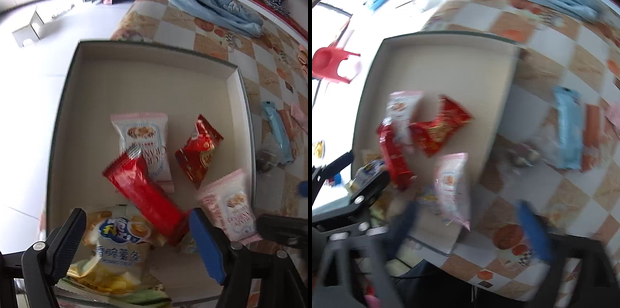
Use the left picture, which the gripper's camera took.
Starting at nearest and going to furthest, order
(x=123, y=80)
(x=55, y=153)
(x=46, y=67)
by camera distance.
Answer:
(x=55, y=153) → (x=123, y=80) → (x=46, y=67)

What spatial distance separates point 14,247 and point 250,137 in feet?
4.33

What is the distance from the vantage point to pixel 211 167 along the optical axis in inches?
8.03

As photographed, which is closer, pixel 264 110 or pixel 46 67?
pixel 264 110

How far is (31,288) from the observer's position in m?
0.04

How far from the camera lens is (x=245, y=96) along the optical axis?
0.20 m

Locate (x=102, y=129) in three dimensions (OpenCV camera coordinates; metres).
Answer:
(-0.058, -0.028, 0.191)

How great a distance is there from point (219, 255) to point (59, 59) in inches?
53.37

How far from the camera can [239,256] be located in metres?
0.07

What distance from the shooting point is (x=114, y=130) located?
193 millimetres

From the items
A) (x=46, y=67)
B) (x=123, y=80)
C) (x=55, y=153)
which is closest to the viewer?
(x=55, y=153)

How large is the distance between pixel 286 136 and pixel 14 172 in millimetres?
1244

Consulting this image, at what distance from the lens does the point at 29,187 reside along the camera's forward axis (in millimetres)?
831

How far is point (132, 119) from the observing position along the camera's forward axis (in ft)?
0.60

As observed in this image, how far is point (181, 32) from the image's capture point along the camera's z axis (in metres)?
0.26

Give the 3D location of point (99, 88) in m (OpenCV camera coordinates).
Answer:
(-0.066, -0.083, 0.200)

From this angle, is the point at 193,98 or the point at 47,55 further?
the point at 47,55

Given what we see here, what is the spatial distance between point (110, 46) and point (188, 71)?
0.11m

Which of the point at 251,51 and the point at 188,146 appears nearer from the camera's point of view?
the point at 188,146

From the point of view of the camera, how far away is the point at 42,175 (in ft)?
2.81

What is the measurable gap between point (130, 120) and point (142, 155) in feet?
0.14

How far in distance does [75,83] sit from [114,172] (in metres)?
0.12

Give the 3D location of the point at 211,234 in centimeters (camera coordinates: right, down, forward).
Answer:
(3.2, 4.3, 8.4)
